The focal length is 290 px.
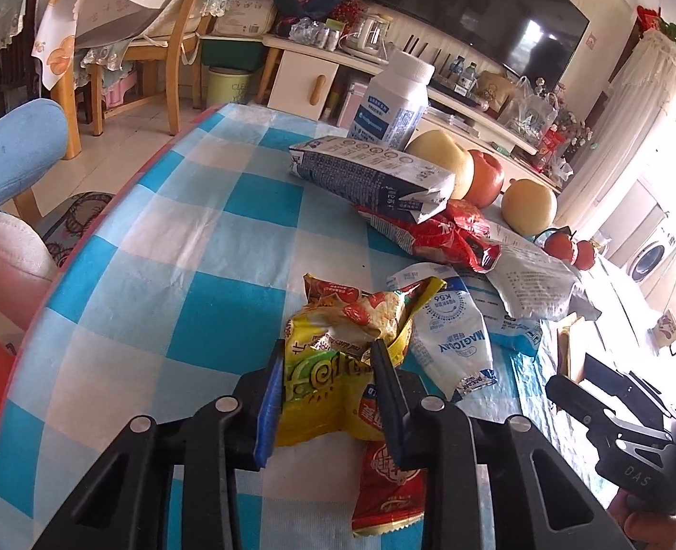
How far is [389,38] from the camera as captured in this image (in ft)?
3.598

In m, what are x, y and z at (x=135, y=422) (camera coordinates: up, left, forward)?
(-0.042, 0.057, 0.061)

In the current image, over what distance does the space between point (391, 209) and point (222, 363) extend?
0.481 ft

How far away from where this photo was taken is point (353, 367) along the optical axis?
0.113m

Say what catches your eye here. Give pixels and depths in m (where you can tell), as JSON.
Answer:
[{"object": "crumpled yellow snack wrapper", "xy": [332, 368], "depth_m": 0.111}, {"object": "blue stool", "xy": [12, 148]}, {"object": "flattened blue carton", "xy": [370, 175], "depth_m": 0.196}, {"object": "checked table", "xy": [179, 254], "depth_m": 0.162}, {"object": "small red wrapper", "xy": [389, 489], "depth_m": 0.095}, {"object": "white Magiclay pouch", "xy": [455, 345], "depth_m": 0.161}]

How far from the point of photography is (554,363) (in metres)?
0.215

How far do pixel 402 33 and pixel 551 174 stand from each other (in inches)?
44.96

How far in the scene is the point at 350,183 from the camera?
0.677 feet

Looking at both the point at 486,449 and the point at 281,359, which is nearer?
the point at 486,449

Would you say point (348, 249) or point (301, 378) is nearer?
point (301, 378)

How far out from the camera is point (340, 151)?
0.750ft

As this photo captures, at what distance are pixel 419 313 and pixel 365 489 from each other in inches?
4.10

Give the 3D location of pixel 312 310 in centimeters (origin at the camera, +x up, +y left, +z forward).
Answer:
(-1.5, 1.0, 12.3)

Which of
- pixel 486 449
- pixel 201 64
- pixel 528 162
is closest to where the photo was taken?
pixel 486 449

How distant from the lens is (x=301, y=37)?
2.923 ft

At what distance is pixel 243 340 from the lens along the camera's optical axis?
0.474 feet

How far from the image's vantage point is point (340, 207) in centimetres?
24.5

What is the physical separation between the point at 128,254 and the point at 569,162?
2.166 m
